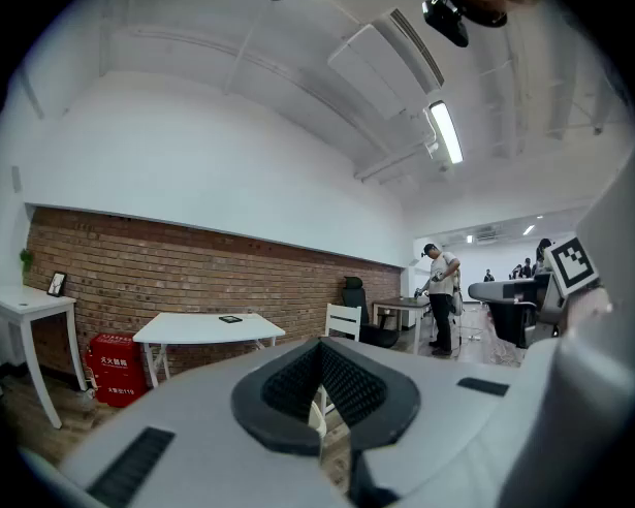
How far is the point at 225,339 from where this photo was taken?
0.640m

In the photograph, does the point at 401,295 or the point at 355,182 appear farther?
the point at 401,295

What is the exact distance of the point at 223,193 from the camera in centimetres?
112.7

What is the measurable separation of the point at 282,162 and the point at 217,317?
1.599m

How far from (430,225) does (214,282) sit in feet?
12.481

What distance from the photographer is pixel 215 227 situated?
3.510 feet

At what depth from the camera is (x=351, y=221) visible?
6.942 ft

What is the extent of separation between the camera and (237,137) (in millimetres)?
1224

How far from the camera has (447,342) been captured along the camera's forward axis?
1.762 m

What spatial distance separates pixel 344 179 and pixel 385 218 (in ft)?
3.903

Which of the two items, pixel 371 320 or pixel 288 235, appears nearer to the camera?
pixel 288 235

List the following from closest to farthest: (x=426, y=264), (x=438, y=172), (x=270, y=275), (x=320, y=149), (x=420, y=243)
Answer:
(x=270, y=275)
(x=320, y=149)
(x=438, y=172)
(x=420, y=243)
(x=426, y=264)

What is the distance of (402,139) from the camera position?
1.969 meters

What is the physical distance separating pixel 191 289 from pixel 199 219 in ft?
1.804

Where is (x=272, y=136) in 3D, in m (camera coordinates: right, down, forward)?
(-0.505, -1.317, 1.470)

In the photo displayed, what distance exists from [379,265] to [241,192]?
241.4 centimetres

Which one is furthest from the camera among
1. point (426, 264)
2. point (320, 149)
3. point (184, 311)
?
point (426, 264)

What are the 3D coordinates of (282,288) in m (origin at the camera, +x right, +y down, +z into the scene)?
(-0.348, 0.344, 1.498)

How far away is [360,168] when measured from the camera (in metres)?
2.512

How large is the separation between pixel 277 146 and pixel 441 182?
11.261ft

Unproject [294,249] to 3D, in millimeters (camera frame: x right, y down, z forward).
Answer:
(-243, -50, 1651)

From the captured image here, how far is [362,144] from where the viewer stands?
6.816 feet

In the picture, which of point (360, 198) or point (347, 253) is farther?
point (360, 198)
